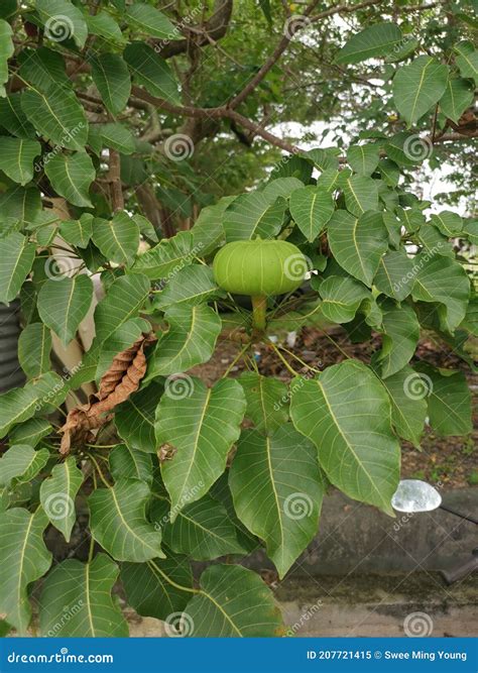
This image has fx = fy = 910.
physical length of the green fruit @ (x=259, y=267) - 3.2 inches
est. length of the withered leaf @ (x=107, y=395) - 5.2 inches
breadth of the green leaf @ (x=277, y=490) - 3.0 inches
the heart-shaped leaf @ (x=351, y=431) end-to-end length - 5.0 inches
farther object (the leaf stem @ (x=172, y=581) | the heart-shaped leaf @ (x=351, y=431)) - the leaf stem
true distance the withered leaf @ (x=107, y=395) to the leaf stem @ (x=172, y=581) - 7.8 inches
